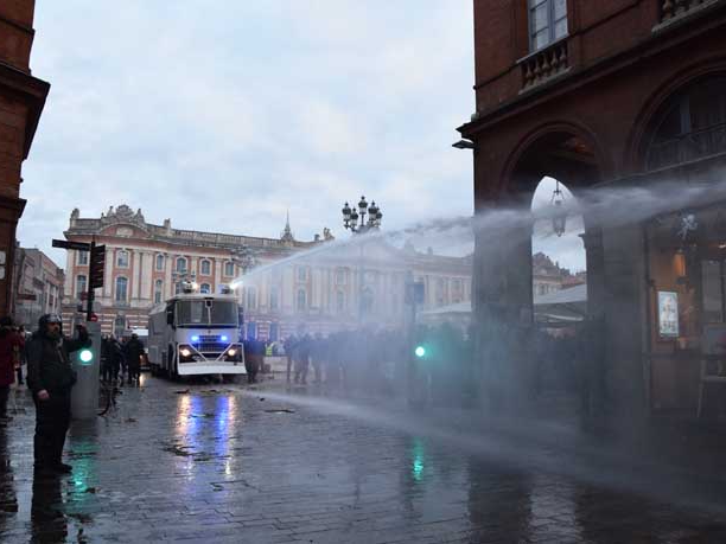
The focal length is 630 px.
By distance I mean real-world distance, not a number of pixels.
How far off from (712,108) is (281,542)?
1034 centimetres

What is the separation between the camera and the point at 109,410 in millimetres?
12847

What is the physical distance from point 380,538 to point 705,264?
10303 mm

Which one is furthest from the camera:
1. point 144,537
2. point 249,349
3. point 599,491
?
point 249,349

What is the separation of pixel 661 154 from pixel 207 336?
1586cm

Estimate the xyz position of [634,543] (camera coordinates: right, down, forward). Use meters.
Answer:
(1.97, 1.98, 4.57)

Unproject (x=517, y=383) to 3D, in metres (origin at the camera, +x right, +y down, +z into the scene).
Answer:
(3.37, 2.43, 13.64)

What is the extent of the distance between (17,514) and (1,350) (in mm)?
5774

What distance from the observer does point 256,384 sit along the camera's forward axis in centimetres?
2176

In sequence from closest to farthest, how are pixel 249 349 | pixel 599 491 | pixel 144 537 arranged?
pixel 144 537
pixel 599 491
pixel 249 349

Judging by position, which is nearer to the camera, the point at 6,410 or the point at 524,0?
the point at 6,410

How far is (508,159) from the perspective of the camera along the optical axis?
46.6ft

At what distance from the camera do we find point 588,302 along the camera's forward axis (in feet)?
50.6

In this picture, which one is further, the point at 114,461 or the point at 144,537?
the point at 114,461

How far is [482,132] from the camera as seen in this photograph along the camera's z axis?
1493 centimetres

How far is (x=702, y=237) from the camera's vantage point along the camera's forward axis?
11.6 metres

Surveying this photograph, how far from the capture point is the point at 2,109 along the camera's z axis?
14.6 meters

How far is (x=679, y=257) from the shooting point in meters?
11.9

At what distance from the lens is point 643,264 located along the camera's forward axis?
11.3 m

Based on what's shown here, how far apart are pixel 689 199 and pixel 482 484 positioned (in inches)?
263

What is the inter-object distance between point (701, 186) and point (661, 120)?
5.77 ft

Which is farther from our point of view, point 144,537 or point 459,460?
point 459,460

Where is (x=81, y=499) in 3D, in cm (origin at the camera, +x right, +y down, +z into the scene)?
(-254, 205, 560)
